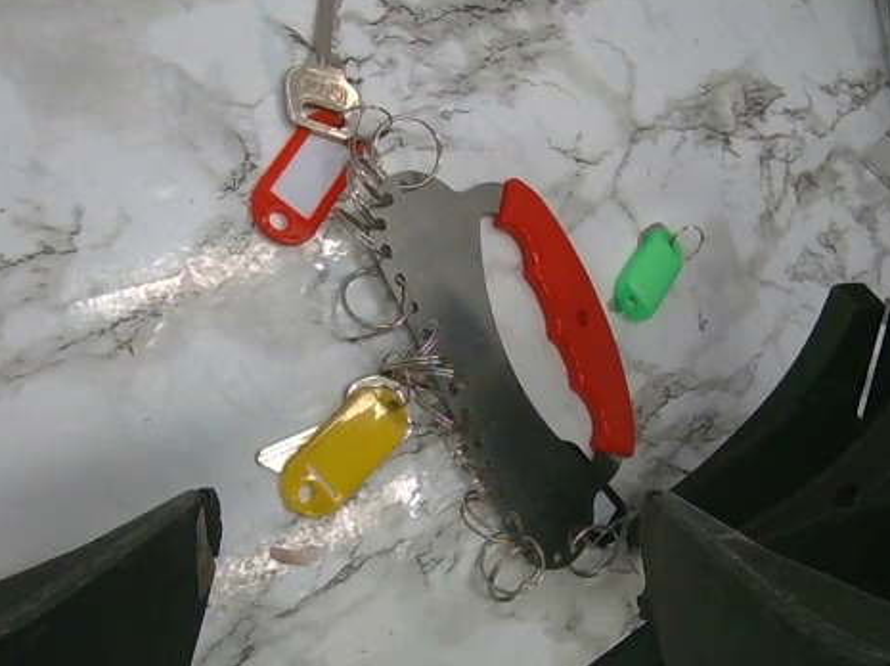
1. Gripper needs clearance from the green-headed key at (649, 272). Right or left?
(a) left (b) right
(a) left
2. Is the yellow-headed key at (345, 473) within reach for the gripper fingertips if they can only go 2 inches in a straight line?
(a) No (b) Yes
(a) No
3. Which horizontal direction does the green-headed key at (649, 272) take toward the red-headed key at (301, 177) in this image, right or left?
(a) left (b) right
(a) left
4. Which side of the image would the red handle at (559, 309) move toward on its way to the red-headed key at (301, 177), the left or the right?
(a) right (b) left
(b) left
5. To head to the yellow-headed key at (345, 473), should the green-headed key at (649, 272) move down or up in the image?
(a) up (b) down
(b) down
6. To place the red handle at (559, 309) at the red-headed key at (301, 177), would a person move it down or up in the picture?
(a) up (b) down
(a) up
